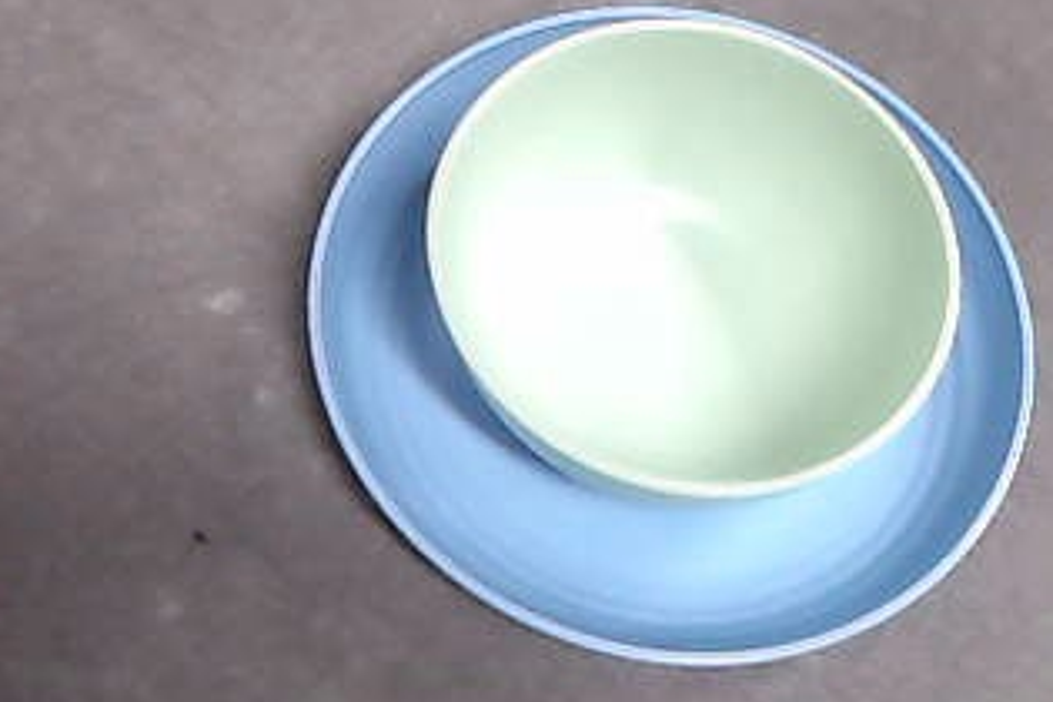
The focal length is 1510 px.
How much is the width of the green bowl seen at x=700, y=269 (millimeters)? around 138mm
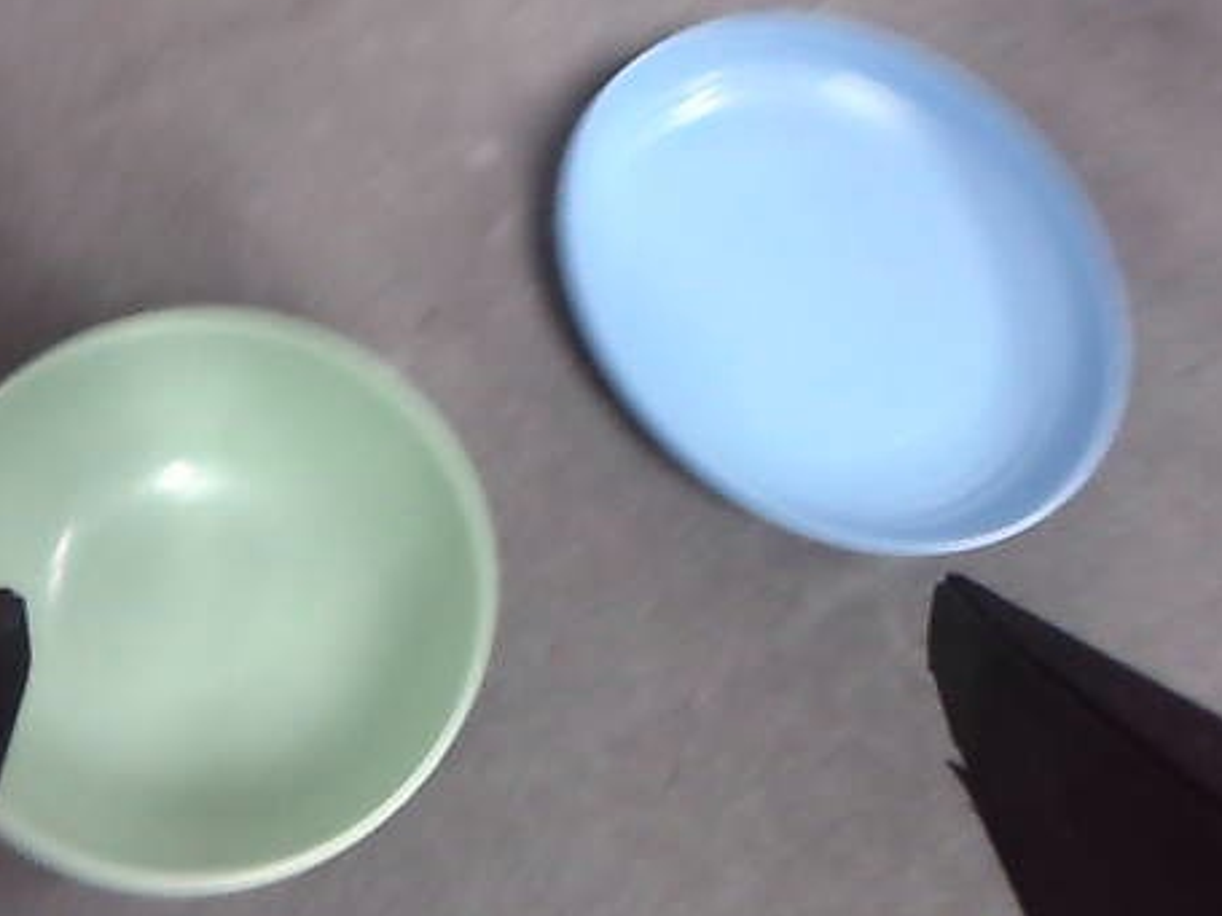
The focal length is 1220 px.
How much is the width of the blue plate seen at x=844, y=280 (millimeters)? around 202mm
